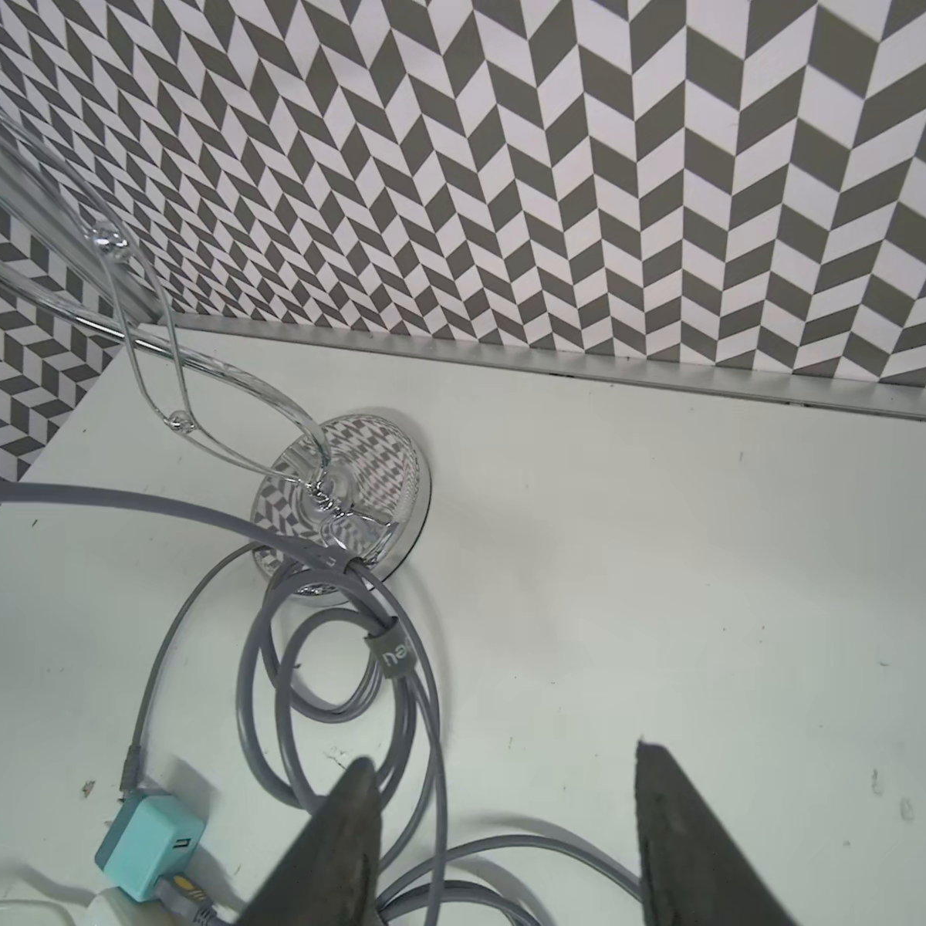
What planar move lines the claw up with the teal charger @ (x=151, y=843), no forward motion? Give it in mm. Answer: left: 182 millimetres; down: 216 millimetres
How far must the jaws travel forward to reach the level of the teal charger @ (x=151, y=843)? Give it in mm. Answer: 114 millimetres
